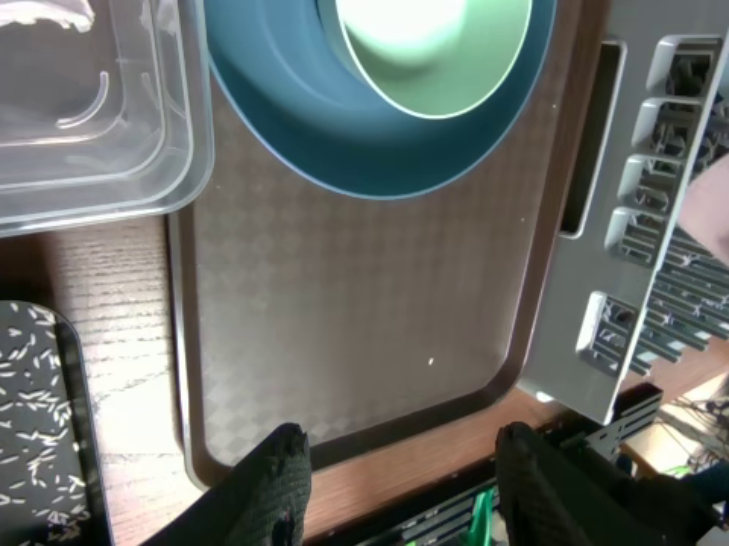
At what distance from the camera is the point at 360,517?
437mm

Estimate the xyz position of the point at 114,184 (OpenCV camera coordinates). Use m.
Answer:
(-0.080, -0.029, 0.164)

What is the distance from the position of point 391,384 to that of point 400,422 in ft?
0.143

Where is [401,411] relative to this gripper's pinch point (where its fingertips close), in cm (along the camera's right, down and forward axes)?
(2.6, 8.1, 31.3)

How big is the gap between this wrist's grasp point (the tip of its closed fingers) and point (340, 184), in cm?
17.6

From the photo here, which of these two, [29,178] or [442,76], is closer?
[29,178]

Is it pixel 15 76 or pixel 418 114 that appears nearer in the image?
pixel 15 76

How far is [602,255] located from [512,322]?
101 millimetres

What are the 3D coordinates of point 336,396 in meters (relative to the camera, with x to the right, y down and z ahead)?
(-0.020, 0.091, 0.365)

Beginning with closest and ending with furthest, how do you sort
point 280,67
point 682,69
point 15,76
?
point 15,76, point 280,67, point 682,69

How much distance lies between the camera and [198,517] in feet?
0.204

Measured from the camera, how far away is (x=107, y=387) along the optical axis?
28.1 centimetres

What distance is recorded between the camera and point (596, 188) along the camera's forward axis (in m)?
0.372

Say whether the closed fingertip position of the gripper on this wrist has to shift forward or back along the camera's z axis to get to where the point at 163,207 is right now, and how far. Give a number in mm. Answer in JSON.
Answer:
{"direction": "forward", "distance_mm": 64}

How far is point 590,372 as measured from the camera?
400 mm

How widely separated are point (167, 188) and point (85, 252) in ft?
0.391

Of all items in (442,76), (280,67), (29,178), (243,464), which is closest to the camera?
(243,464)

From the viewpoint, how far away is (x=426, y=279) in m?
0.367

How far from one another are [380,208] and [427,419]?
203 millimetres

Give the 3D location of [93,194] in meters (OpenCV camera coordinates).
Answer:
(-0.085, -0.025, 0.160)

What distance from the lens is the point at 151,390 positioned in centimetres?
29.4

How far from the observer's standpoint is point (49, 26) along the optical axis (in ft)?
0.666

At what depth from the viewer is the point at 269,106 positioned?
0.255 metres

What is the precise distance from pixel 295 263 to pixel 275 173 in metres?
0.057

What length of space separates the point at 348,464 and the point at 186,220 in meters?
0.245

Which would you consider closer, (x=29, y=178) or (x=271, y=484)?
(x=271, y=484)

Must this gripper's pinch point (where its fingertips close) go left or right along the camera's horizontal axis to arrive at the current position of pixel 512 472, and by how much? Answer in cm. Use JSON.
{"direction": "right", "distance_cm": 1.7}
